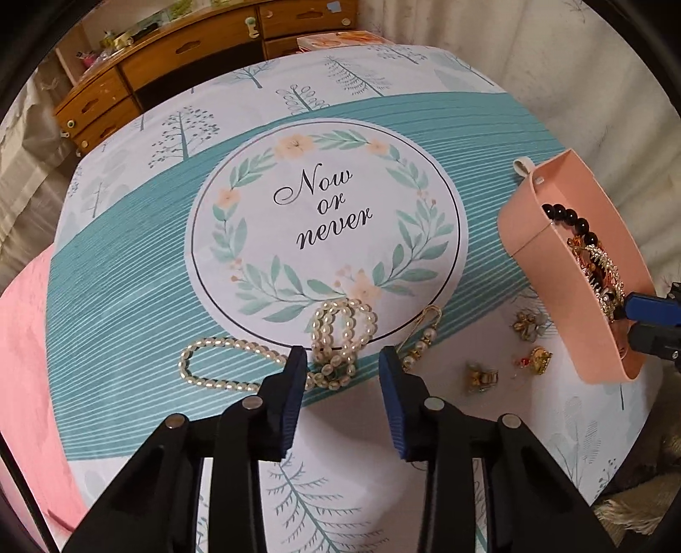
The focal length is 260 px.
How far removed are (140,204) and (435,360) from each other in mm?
264

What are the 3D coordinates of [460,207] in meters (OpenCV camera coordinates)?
(0.088, -0.059, 0.170)

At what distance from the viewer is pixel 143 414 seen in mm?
124

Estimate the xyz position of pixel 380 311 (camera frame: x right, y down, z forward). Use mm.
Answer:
(23, 13, 146)

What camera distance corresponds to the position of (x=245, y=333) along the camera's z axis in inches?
5.60

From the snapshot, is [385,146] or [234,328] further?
[385,146]

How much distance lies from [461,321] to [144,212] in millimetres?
258

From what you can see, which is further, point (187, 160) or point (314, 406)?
point (187, 160)

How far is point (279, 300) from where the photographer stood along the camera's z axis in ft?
0.49

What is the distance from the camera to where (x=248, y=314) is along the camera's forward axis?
146 mm

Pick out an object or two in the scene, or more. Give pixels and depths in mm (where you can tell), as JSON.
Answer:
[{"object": "wooden desk", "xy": [191, 51]}, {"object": "curtain", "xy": [553, 64]}, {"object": "pearl clip", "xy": [429, 334], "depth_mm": 138}, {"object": "tree-print tablecloth", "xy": [340, 488], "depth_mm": 114}]

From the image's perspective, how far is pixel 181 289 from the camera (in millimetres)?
151

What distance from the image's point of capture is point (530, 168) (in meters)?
0.15

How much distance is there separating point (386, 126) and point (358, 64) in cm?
16.0

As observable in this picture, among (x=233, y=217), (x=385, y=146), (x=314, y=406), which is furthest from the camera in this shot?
(x=385, y=146)

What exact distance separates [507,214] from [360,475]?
187 millimetres

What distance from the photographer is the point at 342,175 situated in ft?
0.58

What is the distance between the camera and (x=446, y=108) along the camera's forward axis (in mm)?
215
